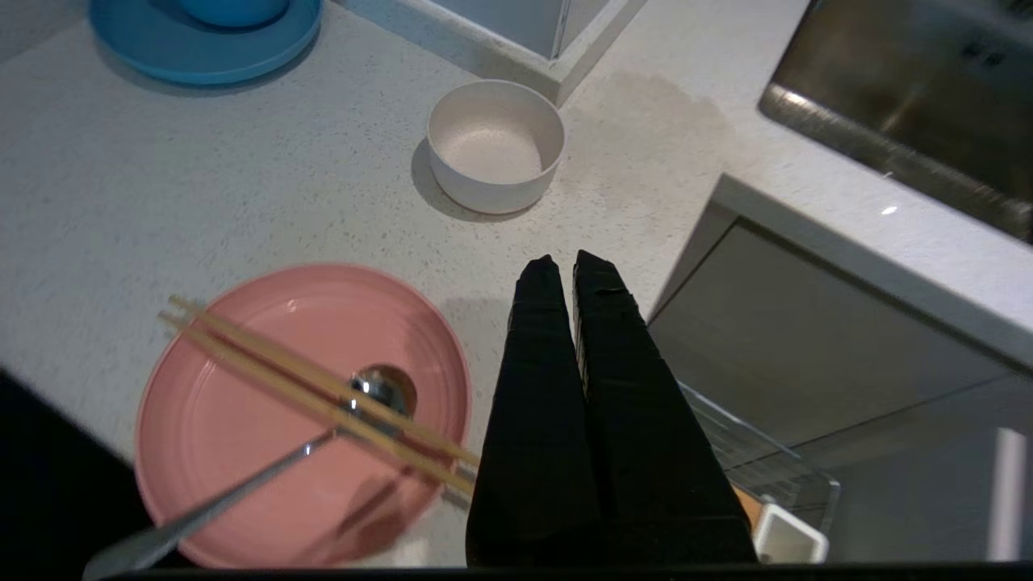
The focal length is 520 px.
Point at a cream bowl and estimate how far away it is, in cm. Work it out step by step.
Position in the image: (494, 145)
Opposite edges: (478, 213), (508, 81)
Apparent span = sqrt((508 - 478)^2 + (213 - 81)^2) = 135 px
Physical span ≈ 12.1 cm
Distance from the camera = focal length * physical span / apparent span = 520 * 12.1 / 135 = 46.6 cm
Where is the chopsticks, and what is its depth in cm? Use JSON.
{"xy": [315, 395], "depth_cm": 35.0}
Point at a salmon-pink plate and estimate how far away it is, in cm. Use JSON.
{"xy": [232, 420], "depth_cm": 33.9}
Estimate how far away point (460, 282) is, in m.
0.420
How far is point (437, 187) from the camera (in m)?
0.464
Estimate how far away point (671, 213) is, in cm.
48.2
